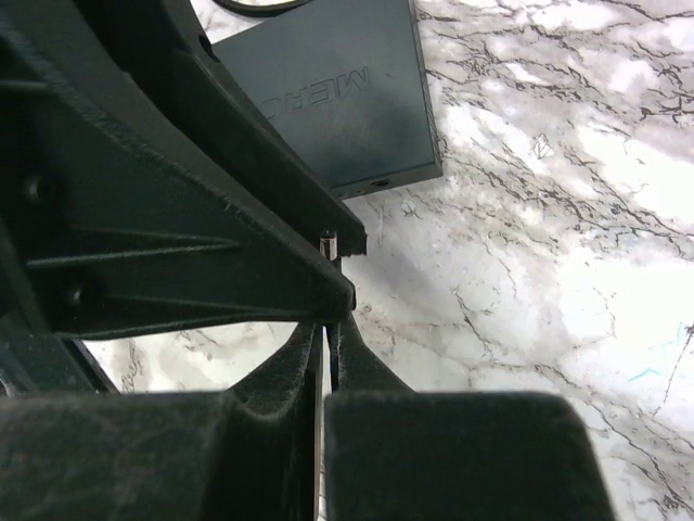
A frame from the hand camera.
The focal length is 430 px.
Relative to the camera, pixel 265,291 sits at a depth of 0.114m.
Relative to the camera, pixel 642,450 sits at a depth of 0.177m.
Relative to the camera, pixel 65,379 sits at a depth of 0.303m.
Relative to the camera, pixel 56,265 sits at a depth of 0.099m.
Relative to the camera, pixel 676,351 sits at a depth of 0.174m.
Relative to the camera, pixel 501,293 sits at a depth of 0.200m.
